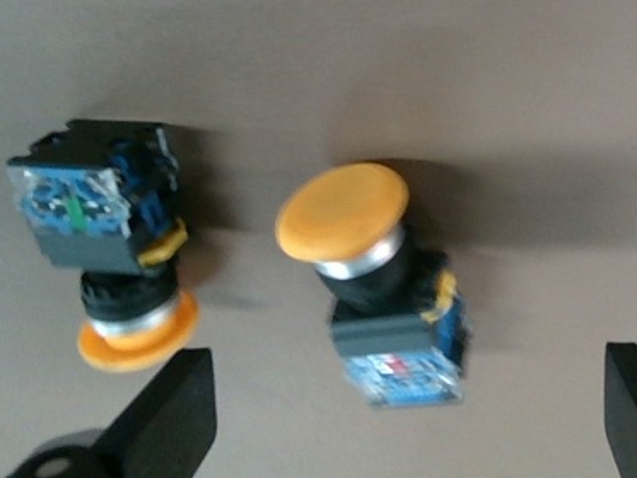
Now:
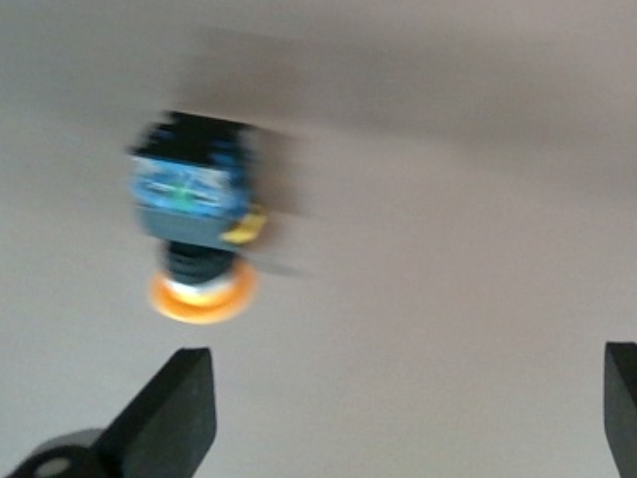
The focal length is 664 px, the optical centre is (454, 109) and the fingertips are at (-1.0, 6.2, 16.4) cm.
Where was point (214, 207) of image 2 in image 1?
[114, 220]
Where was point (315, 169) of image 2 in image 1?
[242, 169]
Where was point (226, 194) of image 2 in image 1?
[125, 202]
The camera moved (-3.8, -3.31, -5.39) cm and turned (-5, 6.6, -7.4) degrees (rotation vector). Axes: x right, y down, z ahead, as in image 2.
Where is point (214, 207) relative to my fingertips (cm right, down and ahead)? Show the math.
Same point in image 1: (114, 220)
Lens distortion: small
Corrected for the turn = (114, 220) rotated by (5, -6.6, 7.4) degrees = (6, 115)
Disparity in x = 6 - 214 = -208 px
Pixels from centre = 6 - 454 = -448 px
Depth = (focal length * move right - pixels from centre * move ahead) / disparity = (664 * (-3.8) - (-448) * (-5.39)) / (-208) = (-2523.2 - 2414.72) / (-208) = -4937.92 / (-208) = 23.7 cm
Right of the camera = (x - centre x) * depth / focal length = (214 - 454) * 23.7 / 664 = -8.6 cm
Down from the camera = (y - centre y) * depth / focal length = (207 - 109) * 23.7 / 664 = 3.5 cm
From the fingertips = (right, down, depth) - fingertips = (-8.6, 3.5, 23.7) - (-1.0, 6.2, 16.4) = (-7.6, -2.7, 7.3) cm
Between the fingers? no
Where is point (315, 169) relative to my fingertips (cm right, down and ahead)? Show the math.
Same point in image 1: (242, 169)
Lens distortion: small
Corrected for the turn = (242, 169) rotated by (5, -6.6, 7.4) degrees = (152, 78)
Disparity in x = 152 - 315 = -163 px
Pixels from centre = 152 - 454 = -302 px
Depth = (focal length * move right - pixels from centre * move ahead) / disparity = (664 * (-3.8) - (-302) * (-5.39)) / (-163) = (-2523.2 - 1627.78) / (-163) = -4150.98 / (-163) = 25.5 cm
Right of the camera = (x - centre x) * depth / focal length = (315 - 454) * 25.5 / 664 = -5.3 cm
Down from the camera = (y - centre y) * depth / focal length = (169 - 109) * 25.5 / 664 = 2.3 cm
From the fingertips = (right, down, depth) - fingertips = (-5.3, 2.3, 25.5) - (-1.0, 6.2, 16.4) = (-4.3, -3.9, 9.1) cm
Between the fingers? no
